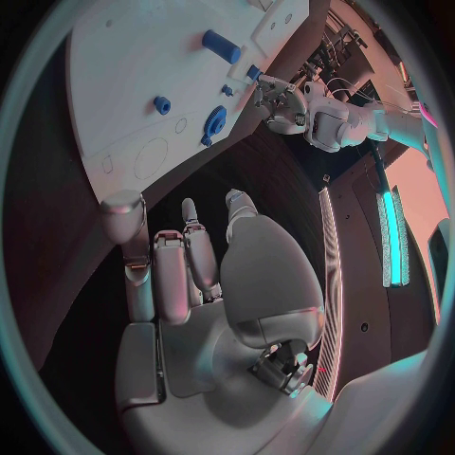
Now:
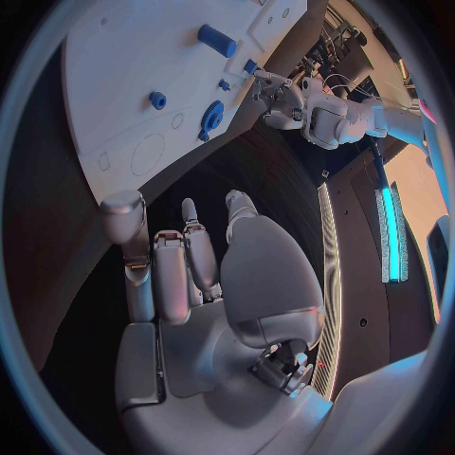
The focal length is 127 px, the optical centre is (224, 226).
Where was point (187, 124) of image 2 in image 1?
[190, 129]
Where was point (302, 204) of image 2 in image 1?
[304, 208]
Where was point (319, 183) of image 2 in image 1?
[320, 187]
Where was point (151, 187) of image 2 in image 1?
[154, 190]
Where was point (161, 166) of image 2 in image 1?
[164, 170]
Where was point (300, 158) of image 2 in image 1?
[302, 162]
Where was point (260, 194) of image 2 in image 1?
[261, 199]
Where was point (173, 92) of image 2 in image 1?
[177, 96]
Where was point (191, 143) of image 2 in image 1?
[193, 148]
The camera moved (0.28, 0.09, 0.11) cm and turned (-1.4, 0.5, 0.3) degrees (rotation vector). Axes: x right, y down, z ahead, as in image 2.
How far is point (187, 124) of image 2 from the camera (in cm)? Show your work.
In image 1: (190, 129)
Lens distortion: too large to triangulate
Depth by eye ~ 19.4 cm
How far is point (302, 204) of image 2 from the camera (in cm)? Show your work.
In image 1: (304, 208)
Lens distortion: too large to triangulate
Depth by eye ~ 159.4 cm
